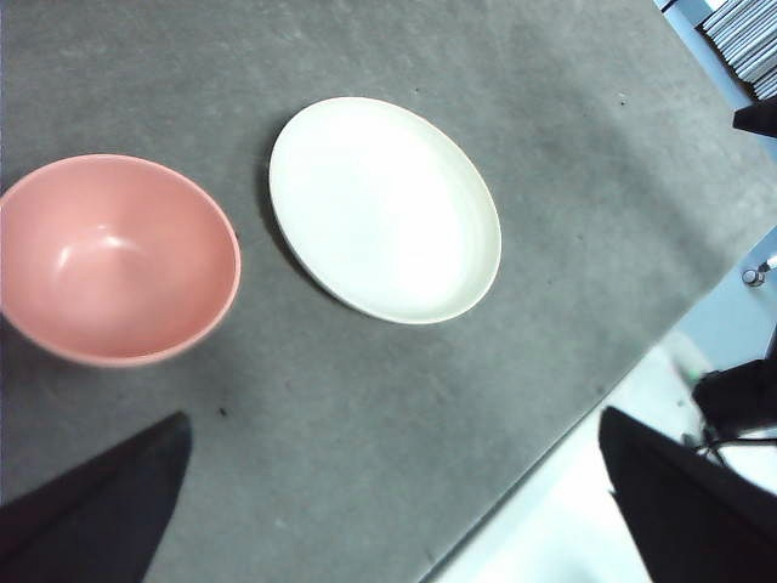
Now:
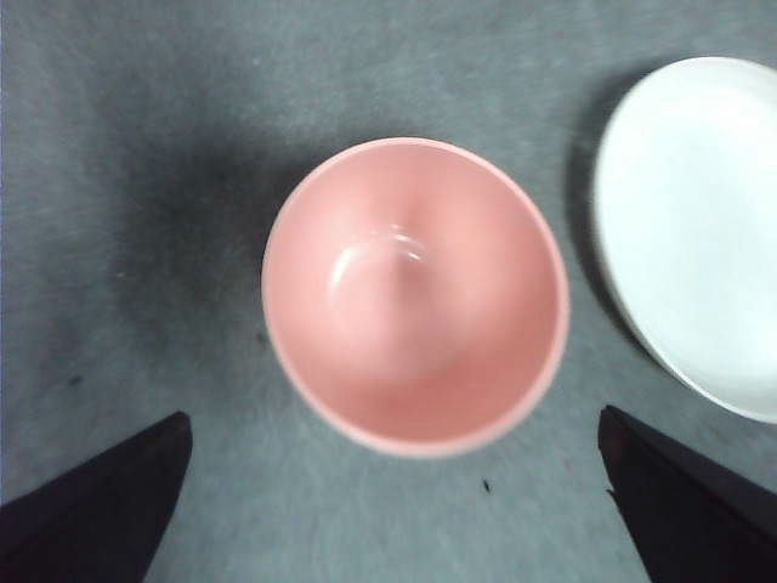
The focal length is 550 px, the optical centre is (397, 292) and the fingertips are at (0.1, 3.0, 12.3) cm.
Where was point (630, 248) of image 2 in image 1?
[309, 229]
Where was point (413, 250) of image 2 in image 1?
[126, 245]
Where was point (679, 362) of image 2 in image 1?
[361, 301]
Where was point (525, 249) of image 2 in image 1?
[210, 227]
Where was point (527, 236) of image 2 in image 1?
[209, 217]
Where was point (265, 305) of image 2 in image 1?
out of view
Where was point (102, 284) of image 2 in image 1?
out of view
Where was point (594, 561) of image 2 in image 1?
[319, 449]
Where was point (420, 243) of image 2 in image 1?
[131, 239]
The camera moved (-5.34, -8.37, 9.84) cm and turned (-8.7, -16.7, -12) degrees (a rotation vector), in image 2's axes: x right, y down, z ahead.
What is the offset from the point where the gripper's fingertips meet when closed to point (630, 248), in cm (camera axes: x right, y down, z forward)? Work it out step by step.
In image 1: (309, 229)
Lens distortion: small
With the camera's turn undone = (309, 229) rotated by (8.7, 16.7, 12) degrees = (494, 142)
Parallax in x = 494 − 630 = -136 px
Pixels from centre = 494 − 397 = 97 px
Depth = (focal length × move right − pixels from centre × move ahead) / parallax = (550 × (-5.34) − 97 × 9.84) / (-136) = (-2937 − 954.48) / (-136) = -3891.48 / (-136) = 28.6 cm
Right of the camera = (x − centre x) × depth / focal length = (630 − 397) × 28.6 / 550 = 12.1 cm
Down from the camera = (y − centre y) × depth / focal length = (248 − 292) × 28.6 / 550 = -2.3 cm
From the fingertips = (right, down, depth) − fingertips = (12.1, -2.3, 28.6) − (0.1, 3.0, 12.3) = (12.0, -5.3, 16.3) cm
Would closing now pinch that exact spot? no
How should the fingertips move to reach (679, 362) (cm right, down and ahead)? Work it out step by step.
In image 1: (361, 301)
Lens distortion: small
With the camera's turn undone = (361, 301) rotated by (8.7, 16.7, 12) degrees = (531, 226)
Parallax in x = 531 − 679 = -148 px
Pixels from centre = 531 − 397 = 134 px
Depth = (focal length × move right − pixels from centre × move ahead) / parallax = (550 × (-5.34) − 134 × 9.84) / (-148) = (-2937 − 1318.56) / (-148) = -4255.56 / (-148) = 28.8 cm
Right of the camera ≈ 14.6 cm
Down from the camera ≈ 3.7 cm
From the fingertips = (right, down, depth) − fingertips = (14.6, 3.7, 28.8) − (0.1, 3.0, 12.3) = (14.5, 0.7, 16.5) cm
Would closing now pinch that exact spot? no
